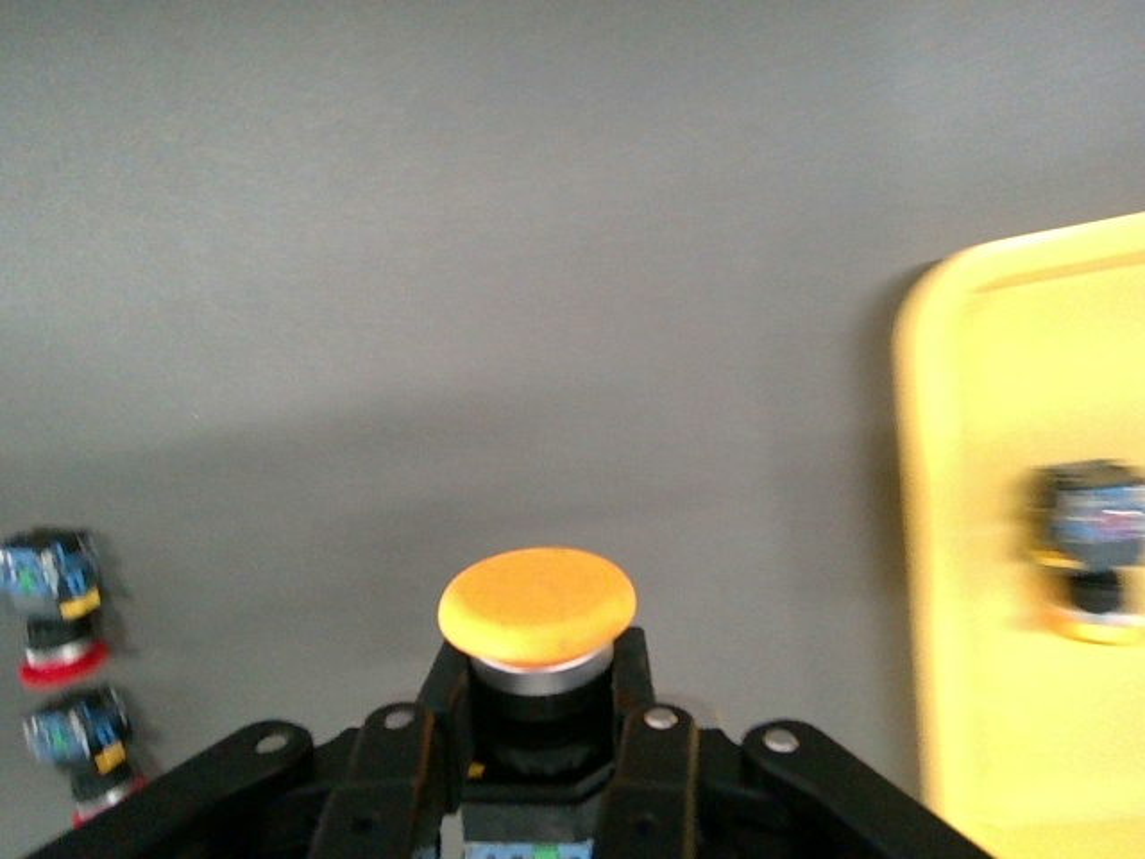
Is the yellow button small enough across to fit a 0.017 meters opening? no
Say which is nearer to the lens: the yellow button or the yellow cap. Looks like the yellow button.
Distance from the yellow button @ column 537, row 605 to the yellow cap @ column 1092, row 546? roughly 0.265 meters
